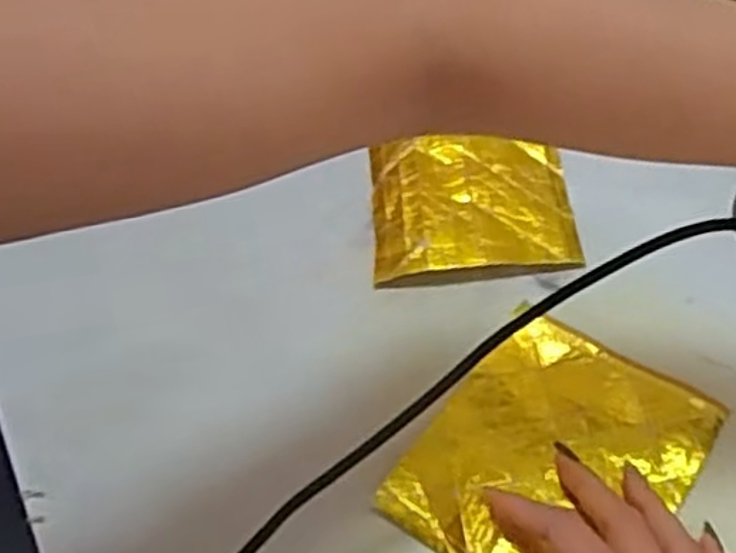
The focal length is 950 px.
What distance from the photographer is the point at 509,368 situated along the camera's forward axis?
459 millimetres

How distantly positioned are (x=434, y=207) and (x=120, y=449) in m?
0.200

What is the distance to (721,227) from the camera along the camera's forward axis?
36.1 cm

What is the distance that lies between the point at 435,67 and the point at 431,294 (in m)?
0.221

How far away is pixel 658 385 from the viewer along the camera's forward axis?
44.3cm

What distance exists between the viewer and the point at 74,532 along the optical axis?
0.441 metres

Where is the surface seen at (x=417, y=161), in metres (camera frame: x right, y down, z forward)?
(0.029, -0.066, 0.538)

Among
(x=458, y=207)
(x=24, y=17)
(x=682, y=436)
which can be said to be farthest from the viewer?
(x=458, y=207)

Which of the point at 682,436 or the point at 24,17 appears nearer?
the point at 24,17

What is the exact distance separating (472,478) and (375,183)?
18.5cm

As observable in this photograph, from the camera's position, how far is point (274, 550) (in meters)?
0.419

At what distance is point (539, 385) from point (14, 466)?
0.246 metres

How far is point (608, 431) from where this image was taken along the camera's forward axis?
439 millimetres

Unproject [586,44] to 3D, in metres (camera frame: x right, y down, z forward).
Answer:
(0.068, -0.072, 0.288)

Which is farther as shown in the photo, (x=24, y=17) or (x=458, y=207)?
(x=458, y=207)

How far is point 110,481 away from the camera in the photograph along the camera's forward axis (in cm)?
45.5

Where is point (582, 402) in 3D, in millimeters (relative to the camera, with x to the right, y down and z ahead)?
(102, 59, 447)

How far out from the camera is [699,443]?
0.426 metres

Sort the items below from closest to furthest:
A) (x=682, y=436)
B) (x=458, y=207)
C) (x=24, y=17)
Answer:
(x=24, y=17)
(x=682, y=436)
(x=458, y=207)

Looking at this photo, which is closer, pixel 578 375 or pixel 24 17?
pixel 24 17

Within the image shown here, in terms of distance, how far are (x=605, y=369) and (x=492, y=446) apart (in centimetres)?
6.7

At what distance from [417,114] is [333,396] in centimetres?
20.3

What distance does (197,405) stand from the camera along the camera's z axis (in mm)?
476
